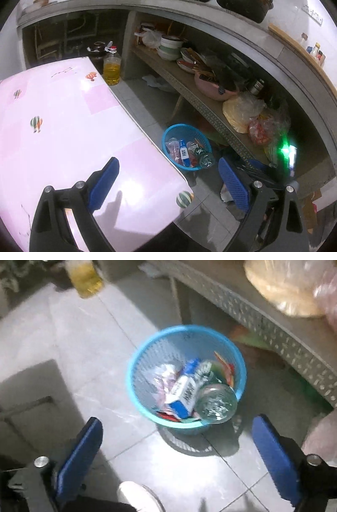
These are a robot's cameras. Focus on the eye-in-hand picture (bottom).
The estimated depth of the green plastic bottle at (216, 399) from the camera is 13 inches.
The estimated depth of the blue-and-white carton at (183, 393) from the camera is 16 inches.
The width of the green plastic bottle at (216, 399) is 3 inches.
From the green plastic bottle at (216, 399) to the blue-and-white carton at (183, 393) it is 4 inches.
